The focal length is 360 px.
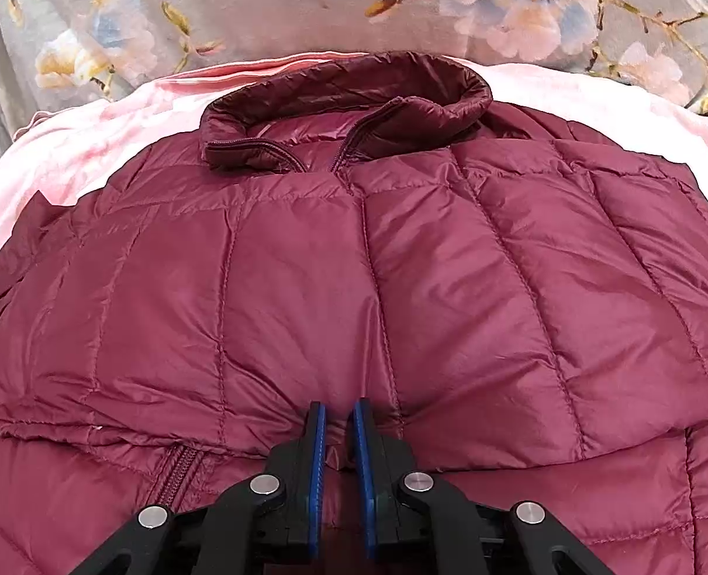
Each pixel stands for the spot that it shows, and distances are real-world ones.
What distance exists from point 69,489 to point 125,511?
3.5cm

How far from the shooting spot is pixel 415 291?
0.13 meters

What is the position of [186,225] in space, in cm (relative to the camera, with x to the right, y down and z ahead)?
(-9.2, -3.6, 18.4)

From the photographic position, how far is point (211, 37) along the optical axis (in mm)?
395

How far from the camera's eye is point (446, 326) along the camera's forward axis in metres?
0.11

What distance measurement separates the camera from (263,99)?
27.5cm

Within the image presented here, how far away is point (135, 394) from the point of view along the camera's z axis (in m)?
0.12

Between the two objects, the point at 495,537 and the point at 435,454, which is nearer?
the point at 495,537

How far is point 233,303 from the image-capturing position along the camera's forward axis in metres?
0.14

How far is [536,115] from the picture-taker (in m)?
0.23

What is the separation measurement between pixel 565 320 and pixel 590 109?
1.067ft

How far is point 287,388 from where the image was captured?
4.55 inches

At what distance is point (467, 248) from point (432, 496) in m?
0.09

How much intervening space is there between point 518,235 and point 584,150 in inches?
3.66

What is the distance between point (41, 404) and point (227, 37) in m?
0.49

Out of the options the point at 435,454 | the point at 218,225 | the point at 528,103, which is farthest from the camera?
the point at 528,103

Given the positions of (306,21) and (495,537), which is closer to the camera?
(495,537)

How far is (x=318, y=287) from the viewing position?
0.14 m

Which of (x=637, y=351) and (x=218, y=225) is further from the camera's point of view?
(x=218, y=225)

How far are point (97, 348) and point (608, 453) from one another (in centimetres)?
20.3

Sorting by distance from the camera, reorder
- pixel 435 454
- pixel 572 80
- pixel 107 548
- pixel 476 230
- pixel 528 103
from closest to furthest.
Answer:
pixel 107 548, pixel 435 454, pixel 476 230, pixel 528 103, pixel 572 80

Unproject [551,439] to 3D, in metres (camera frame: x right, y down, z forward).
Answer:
(0.058, 0.043, 0.087)

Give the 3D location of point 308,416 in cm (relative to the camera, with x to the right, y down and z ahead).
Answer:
(-1.4, 3.9, 10.4)
